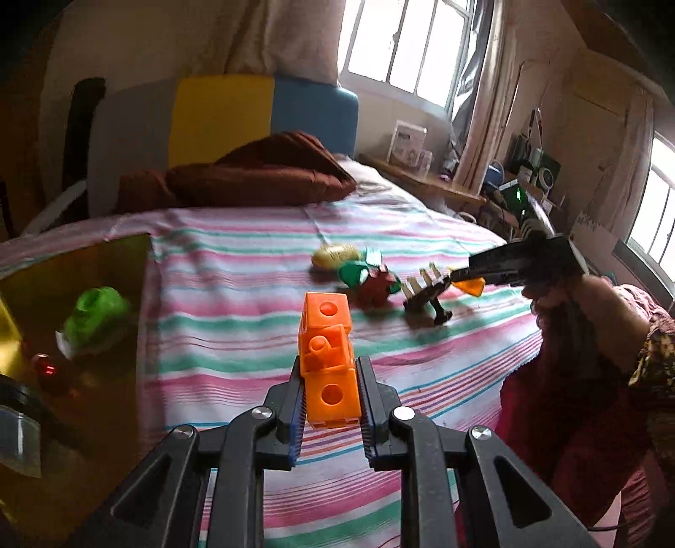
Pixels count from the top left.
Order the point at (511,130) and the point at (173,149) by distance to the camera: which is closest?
the point at (173,149)
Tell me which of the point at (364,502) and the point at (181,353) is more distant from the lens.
the point at (181,353)
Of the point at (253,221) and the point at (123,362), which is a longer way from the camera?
the point at (253,221)
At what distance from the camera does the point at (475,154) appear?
approx. 1337 mm
